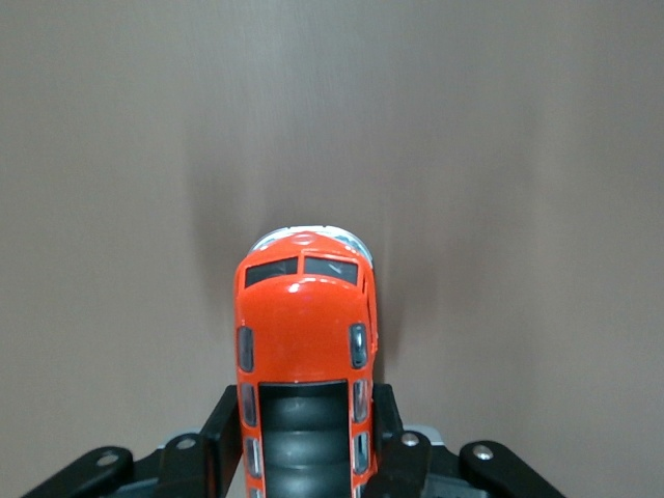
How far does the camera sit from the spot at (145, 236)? The depth is 16.4 cm.
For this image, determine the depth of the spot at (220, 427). Looks like 12.8 cm.
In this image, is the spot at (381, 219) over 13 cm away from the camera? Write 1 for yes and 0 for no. 1
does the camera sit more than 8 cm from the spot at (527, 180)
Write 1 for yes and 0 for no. 1
